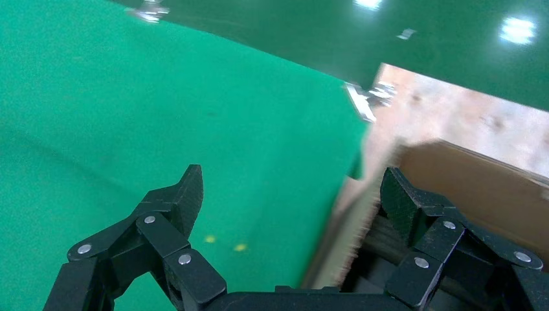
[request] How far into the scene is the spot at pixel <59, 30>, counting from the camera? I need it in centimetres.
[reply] 60.1
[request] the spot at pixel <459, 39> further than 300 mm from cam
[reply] Yes
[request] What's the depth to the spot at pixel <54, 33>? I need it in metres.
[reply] 0.603
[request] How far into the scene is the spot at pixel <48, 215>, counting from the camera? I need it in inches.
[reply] 19.8
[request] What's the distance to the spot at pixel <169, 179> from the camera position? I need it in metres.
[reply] 0.477
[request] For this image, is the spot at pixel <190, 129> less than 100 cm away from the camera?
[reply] Yes
